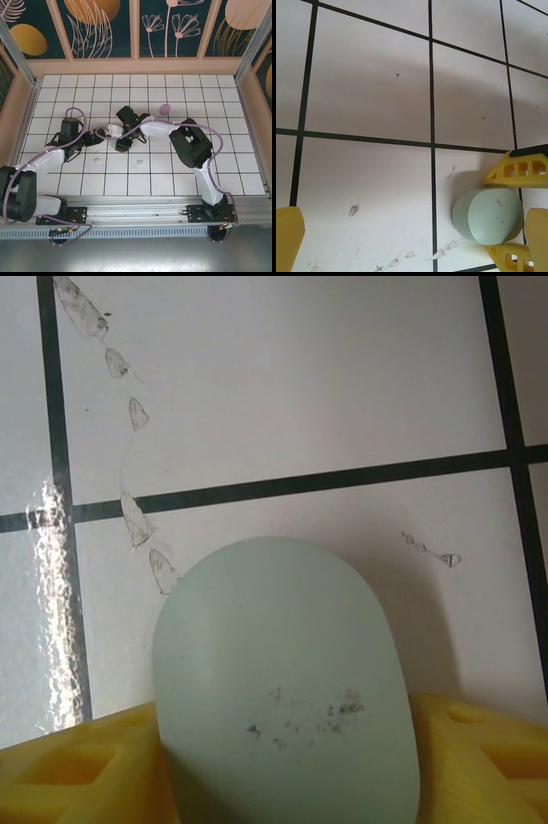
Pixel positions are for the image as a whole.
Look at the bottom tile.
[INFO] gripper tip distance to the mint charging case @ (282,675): 28 mm
